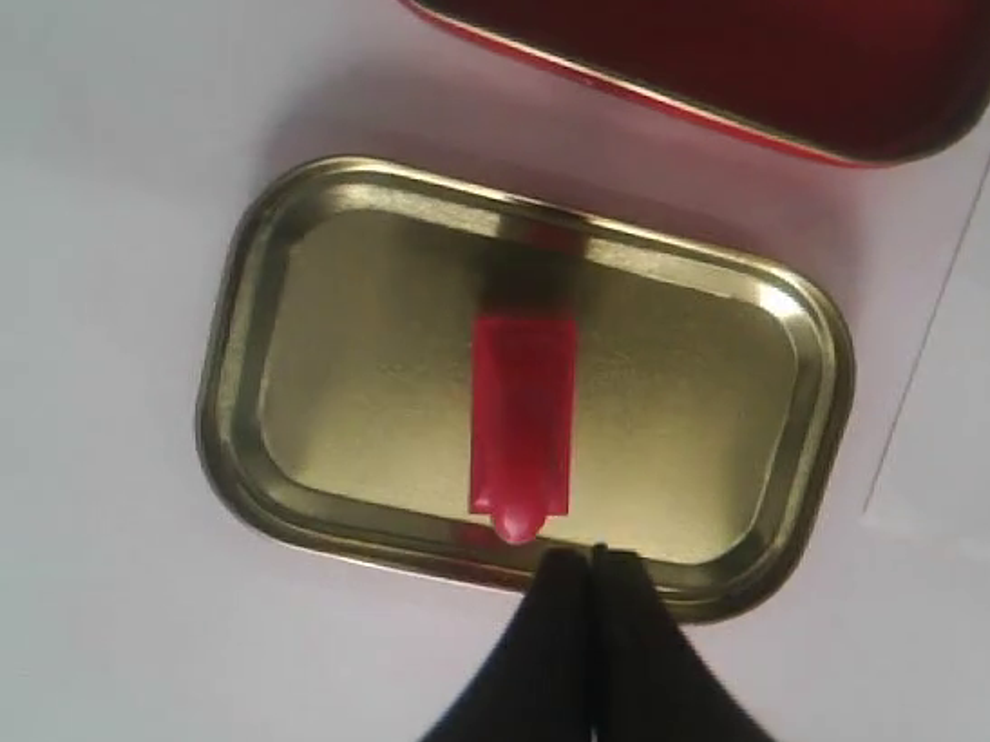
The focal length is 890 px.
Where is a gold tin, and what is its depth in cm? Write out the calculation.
Pixel: (713, 377)
Edges: (215, 321), (825, 478)
Span in pixels = sqrt((825 - 215)**2 + (478 - 321)**2) = 630 px
Actual span ~ 13.7 cm
Depth = focal length * actual span / span in pixels = 890 * 13.7 / 630 = 19.4 cm
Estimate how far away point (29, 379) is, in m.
0.198
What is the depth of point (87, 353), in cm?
19.6
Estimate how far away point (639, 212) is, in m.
0.197
